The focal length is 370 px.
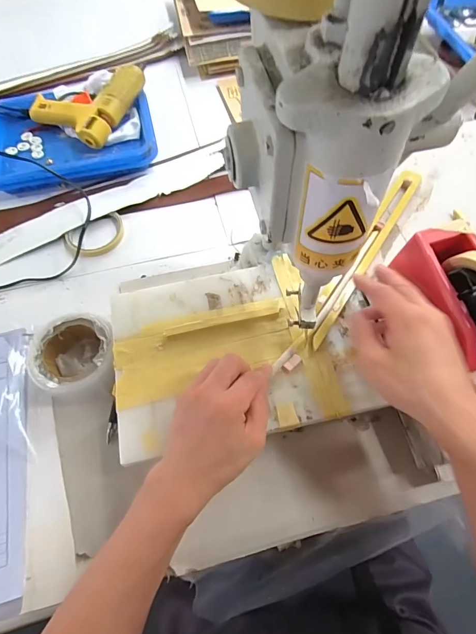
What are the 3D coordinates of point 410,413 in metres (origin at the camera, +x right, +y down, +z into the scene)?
(0.140, 0.078, 0.296)

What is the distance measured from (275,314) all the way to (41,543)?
0.342 m

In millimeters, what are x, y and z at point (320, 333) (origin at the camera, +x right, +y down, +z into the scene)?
(91, 18, 402)

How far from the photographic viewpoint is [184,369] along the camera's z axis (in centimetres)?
40.0

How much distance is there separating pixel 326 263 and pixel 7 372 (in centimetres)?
41.8

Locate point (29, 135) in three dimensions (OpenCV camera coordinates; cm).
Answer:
(-36.4, -31.6, 64.0)

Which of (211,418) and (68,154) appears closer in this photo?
(211,418)

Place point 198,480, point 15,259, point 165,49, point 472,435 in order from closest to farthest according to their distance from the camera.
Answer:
point 472,435 → point 198,480 → point 15,259 → point 165,49

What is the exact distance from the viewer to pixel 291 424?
369 millimetres

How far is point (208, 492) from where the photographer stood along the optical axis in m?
0.311

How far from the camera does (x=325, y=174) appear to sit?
0.205 m

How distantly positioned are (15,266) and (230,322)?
34.7cm

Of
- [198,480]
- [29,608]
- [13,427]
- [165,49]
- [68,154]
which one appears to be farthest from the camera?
[165,49]

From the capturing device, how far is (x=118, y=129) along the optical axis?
62.2 centimetres

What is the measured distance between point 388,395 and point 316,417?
8.8cm

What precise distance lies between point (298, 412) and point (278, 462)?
7.4 centimetres

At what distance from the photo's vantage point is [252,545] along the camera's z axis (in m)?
0.378

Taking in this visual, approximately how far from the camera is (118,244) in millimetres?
559

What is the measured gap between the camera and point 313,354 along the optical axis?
40.0 centimetres

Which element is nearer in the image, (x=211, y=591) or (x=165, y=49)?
(x=211, y=591)

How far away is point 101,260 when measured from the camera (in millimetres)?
544

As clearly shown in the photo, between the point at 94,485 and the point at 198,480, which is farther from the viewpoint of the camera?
the point at 94,485

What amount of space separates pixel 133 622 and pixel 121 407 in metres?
0.180
